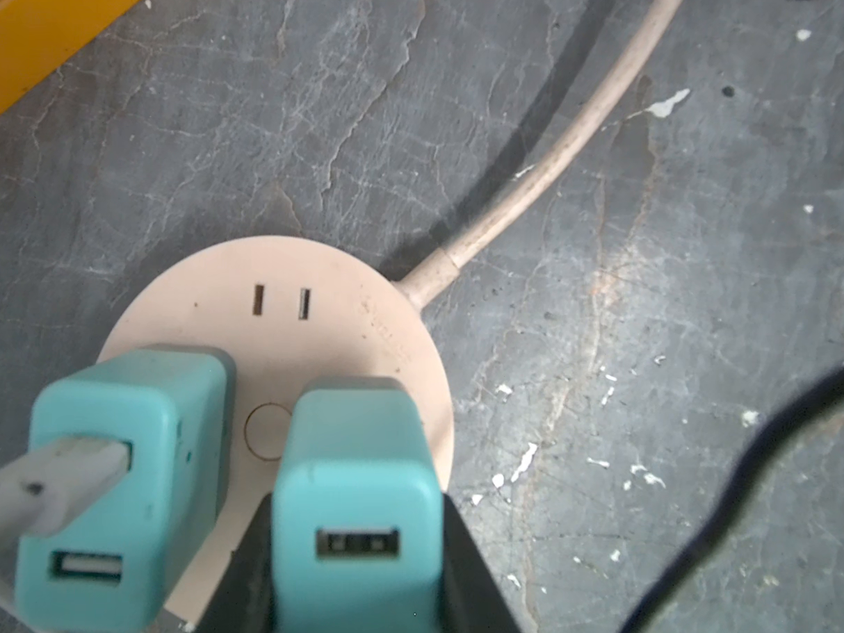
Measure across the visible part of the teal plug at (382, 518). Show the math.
Actual size ≈ 2.5 cm
Opposite edges: (272, 518), (442, 518)
Size in the image = 442 - 272 = 170 px
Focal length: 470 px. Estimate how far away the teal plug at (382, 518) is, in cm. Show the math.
Distance = focal length × actual size / size in the image = 470 × 2.5 / 170 = 6.9 cm
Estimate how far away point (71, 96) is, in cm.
15.8
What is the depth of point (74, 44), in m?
0.15
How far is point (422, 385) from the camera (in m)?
0.13
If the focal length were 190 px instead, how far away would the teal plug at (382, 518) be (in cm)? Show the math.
Distance = focal length × actual size / size in the image = 190 × 2.5 / 170 = 2.8 cm
